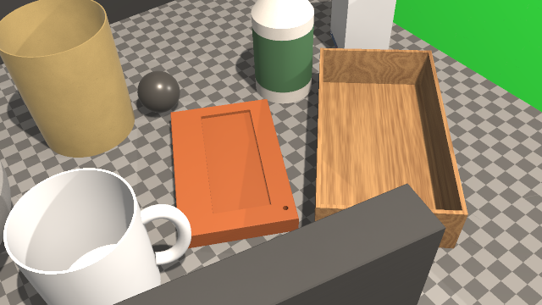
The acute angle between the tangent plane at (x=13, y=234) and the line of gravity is 0 deg.
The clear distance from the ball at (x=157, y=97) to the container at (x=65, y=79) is 0.3 in.
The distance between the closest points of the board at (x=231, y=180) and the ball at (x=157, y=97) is 0.4 in.
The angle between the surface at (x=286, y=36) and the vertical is 0 deg.
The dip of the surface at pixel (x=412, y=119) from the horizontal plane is 0 deg.
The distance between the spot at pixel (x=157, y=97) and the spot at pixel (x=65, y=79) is 3.9 in.
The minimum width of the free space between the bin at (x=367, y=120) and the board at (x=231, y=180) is 0.5 in.
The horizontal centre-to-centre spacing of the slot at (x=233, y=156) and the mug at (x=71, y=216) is 6.0 in.
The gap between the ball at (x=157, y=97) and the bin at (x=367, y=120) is 5.6 in.
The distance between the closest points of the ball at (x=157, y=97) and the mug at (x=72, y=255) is 5.8 in.
